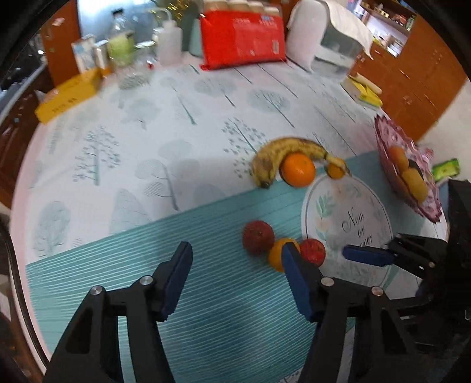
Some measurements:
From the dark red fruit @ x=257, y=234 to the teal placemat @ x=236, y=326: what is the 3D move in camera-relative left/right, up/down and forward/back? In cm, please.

Left by 2.0 centimetres, down by 9.4 centimetres, back by 1.8 centimetres

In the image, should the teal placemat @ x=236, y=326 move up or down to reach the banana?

Up

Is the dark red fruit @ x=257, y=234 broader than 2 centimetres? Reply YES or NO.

YES

